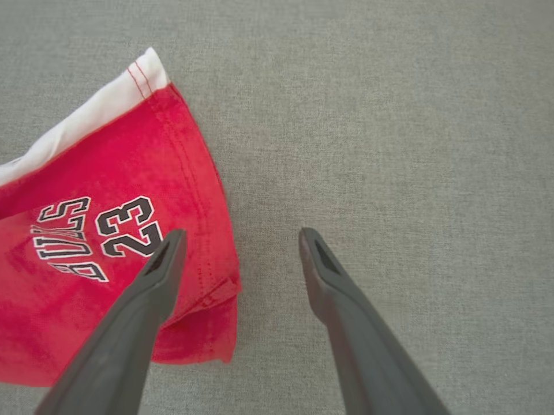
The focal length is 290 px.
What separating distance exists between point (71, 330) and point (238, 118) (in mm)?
149

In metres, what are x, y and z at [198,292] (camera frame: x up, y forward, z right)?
(-0.039, 0.129, -0.036)

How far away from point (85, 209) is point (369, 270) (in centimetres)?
16.1

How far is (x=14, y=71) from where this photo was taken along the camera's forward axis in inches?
6.90

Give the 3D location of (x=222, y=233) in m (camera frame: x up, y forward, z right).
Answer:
(-0.013, 0.142, -0.028)

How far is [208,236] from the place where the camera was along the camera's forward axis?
14.1cm

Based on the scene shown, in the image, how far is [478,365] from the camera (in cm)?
15.8

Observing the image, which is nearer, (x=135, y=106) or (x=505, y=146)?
(x=135, y=106)

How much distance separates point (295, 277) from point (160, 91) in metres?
0.125

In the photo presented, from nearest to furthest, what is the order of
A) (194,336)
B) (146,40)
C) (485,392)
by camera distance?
(194,336)
(485,392)
(146,40)

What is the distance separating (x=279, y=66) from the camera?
19.0 centimetres

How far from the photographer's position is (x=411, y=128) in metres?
0.186

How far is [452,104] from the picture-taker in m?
0.194

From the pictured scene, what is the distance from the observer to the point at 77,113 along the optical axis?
0.434ft

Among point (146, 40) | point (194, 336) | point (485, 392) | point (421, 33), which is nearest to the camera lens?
point (194, 336)

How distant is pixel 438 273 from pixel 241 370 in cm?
12.1

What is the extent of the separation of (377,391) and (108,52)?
237 millimetres

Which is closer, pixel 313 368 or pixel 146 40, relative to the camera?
pixel 313 368

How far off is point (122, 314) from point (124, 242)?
8.7 centimetres

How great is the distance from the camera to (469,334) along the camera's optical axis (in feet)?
0.528

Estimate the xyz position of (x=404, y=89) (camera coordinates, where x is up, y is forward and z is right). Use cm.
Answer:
(7.8, 19.4, 8.4)

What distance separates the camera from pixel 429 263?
0.166m

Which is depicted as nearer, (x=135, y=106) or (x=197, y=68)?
(x=135, y=106)
